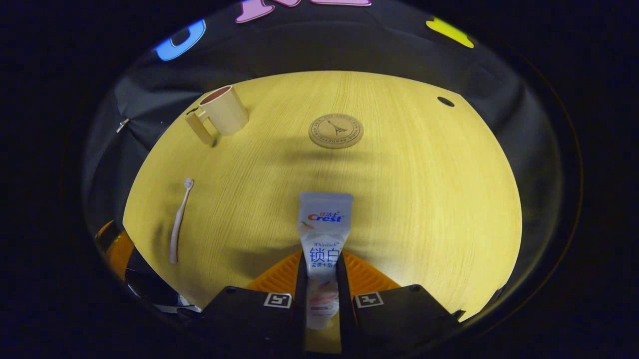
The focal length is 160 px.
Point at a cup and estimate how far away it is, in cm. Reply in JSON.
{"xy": [222, 118], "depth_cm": 24.1}
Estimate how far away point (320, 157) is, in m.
0.233
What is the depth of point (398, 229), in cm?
17.1
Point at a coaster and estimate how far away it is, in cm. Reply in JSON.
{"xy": [335, 130], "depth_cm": 25.6}
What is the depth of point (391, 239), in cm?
16.6
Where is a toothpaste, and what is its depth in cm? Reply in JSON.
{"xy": [324, 235], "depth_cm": 12.0}
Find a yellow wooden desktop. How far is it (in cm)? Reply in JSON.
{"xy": [424, 199], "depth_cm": 18.4}
